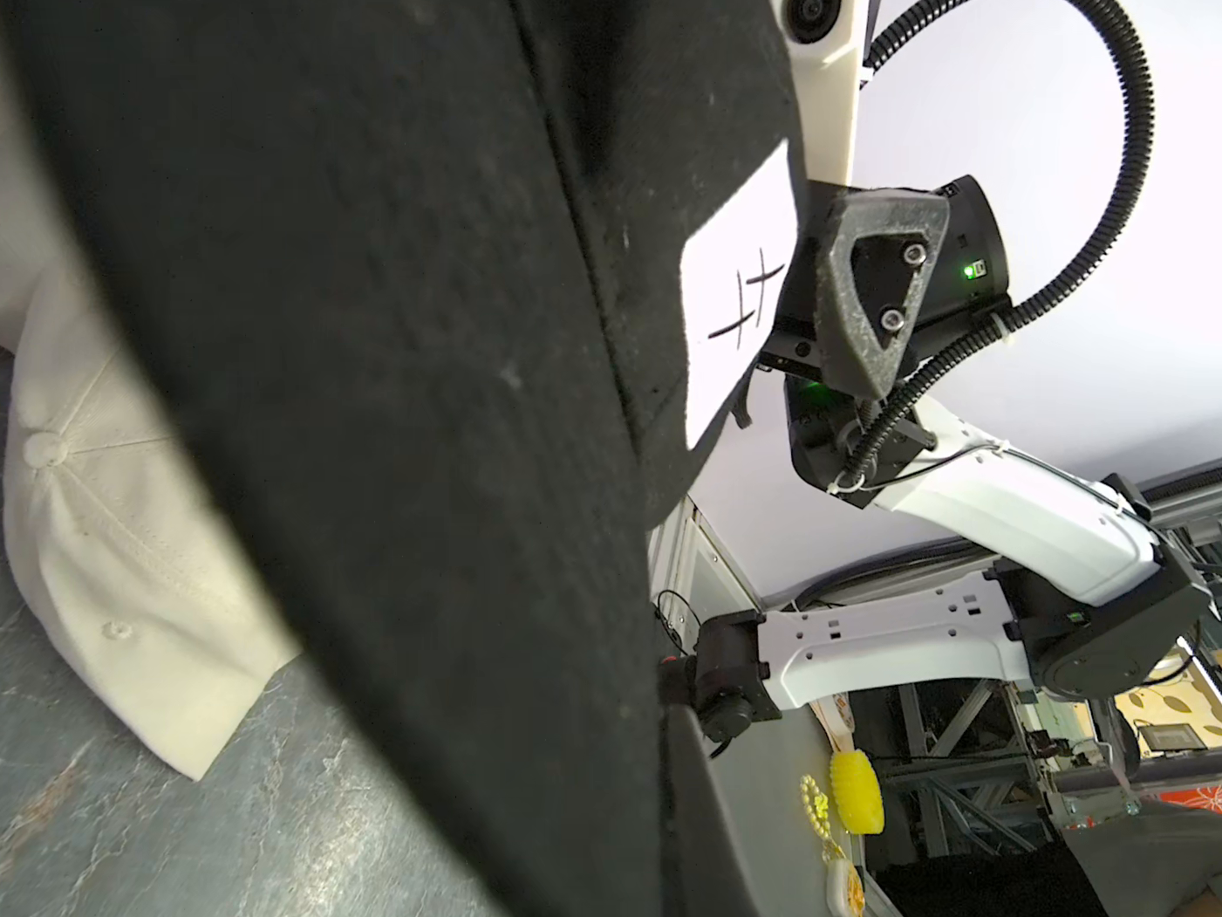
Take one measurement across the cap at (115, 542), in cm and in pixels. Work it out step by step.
Real size ~ 18.7 cm
Endpoints: (15, 367), (228, 738)
Size in the image = sqrt((228 - 15)**2 + (738 - 367)**2) = 428 px
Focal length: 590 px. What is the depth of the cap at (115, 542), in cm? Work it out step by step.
Depth = focal length * real size / size in the image = 590 * 18.7 / 428 = 25.8 cm
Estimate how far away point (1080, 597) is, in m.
0.37
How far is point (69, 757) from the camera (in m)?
0.25
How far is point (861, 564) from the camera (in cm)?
86.5
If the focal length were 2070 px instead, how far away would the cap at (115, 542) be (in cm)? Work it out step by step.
Depth = focal length * real size / size in the image = 2070 * 18.7 / 428 = 90.4 cm
